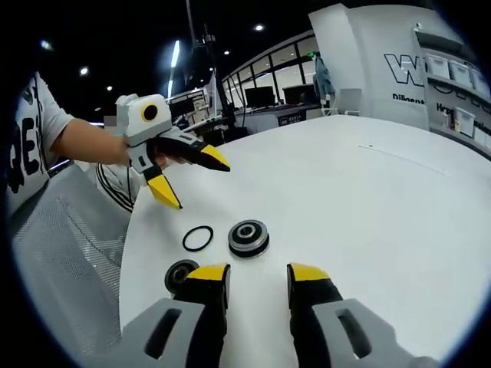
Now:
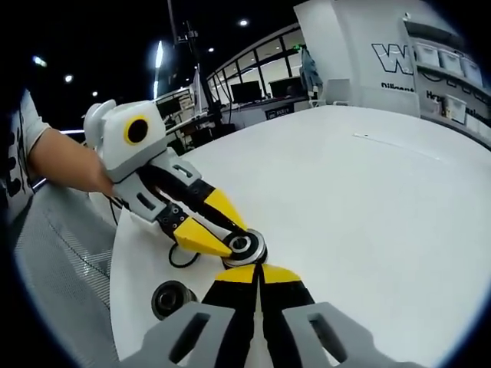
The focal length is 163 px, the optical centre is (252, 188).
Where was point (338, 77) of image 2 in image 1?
[350, 86]
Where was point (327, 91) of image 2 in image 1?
[339, 100]
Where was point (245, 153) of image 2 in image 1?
[256, 156]
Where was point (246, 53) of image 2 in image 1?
[261, 58]
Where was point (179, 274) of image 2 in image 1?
[192, 256]
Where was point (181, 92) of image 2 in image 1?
[195, 93]
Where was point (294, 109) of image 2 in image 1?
[307, 116]
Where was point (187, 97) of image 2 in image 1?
[201, 98]
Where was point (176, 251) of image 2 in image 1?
[190, 237]
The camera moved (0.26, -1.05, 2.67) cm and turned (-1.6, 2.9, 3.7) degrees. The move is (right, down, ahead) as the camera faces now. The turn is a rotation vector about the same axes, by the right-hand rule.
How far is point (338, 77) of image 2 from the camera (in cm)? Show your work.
In image 1: (350, 86)
Lens distortion: too large to triangulate
Estimated depth ~ 167.5 cm
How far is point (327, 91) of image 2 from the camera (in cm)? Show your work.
In image 1: (339, 100)
Lens distortion: too large to triangulate
Estimated depth ~ 188.2 cm
